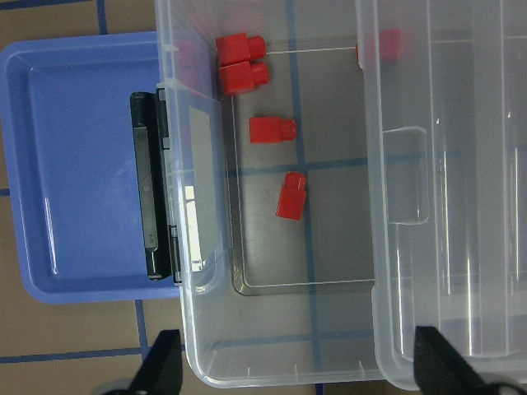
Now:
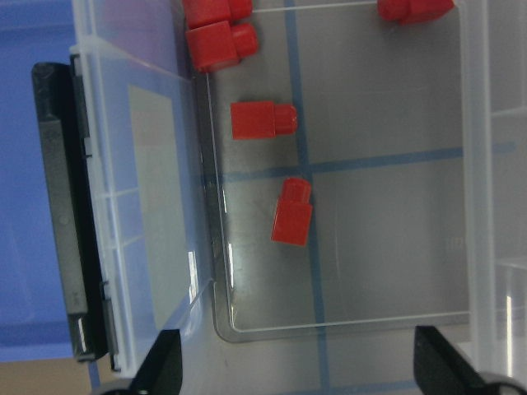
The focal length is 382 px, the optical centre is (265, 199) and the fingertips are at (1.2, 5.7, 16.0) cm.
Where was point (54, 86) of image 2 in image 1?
[143, 106]
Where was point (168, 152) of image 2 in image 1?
[207, 150]
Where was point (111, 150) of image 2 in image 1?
[181, 145]
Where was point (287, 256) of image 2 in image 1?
[287, 230]
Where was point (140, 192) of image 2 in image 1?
[194, 172]
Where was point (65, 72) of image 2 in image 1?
[150, 97]
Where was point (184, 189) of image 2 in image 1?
[216, 177]
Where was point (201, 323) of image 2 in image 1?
[223, 277]
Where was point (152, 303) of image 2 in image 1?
[198, 245]
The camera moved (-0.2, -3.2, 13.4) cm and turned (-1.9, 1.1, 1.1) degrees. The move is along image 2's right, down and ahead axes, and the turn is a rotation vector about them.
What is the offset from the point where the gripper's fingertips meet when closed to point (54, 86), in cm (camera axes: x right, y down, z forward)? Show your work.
In image 1: (143, 106)
Lens distortion: small
With the camera's turn undone = (143, 106) rotated by (1.9, -1.1, -1.1) degrees = (132, 94)
Shift in x = 132 - 54 = 78 px
Pixels from centre = 132 - 265 = -133 px
Depth = (focal length * move right - pixels from centre * move ahead) / shift = (382 * (-0.2) - (-133) * 13.4) / 78 = (-76.4 - (-1782.2)) / 78 = 1705.8 / 78 = 21.9 cm
Right of the camera = (x - centre x) * depth / focal length = (54 - 265) * 21.9 / 382 = -12.1 cm
Down from the camera = (y - centre y) * depth / focal length = (86 - 199) * 21.9 / 382 = -6.5 cm
From the fingertips = (right, down, depth) - fingertips = (-12.1, -6.5, 21.9) - (1.2, 5.7, 16.0) = (-13.3, -12.2, 5.9) cm
Would the fingertips close on that exact spot? no
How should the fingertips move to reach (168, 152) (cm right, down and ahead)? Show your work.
In image 1: (207, 150)
Lens distortion: small
With the camera's turn undone = (207, 150) rotated by (1.9, -1.1, -1.1) degrees = (198, 138)
Shift in x = 198 - 168 = 30 px
Pixels from centre = 198 - 265 = -67 px
Depth = (focal length * move right - pixels from centre * move ahead) / shift = (382 * (-0.2) - (-67) * 13.4) / 30 = (-76.4 - (-897.8)) / 30 = 821.4 / 30 = 27.4 cm
Right of the camera = (x - centre x) * depth / focal length = (168 - 265) * 27.4 / 382 = -7.0 cm
Down from the camera = (y - centre y) * depth / focal length = (152 - 199) * 27.4 / 382 = -3.4 cm
From the fingertips = (right, down, depth) - fingertips = (-7.0, -3.4, 27.4) - (1.2, 5.7, 16.0) = (-8.2, -9.1, 11.4) cm
Would the fingertips close on that exact spot? no
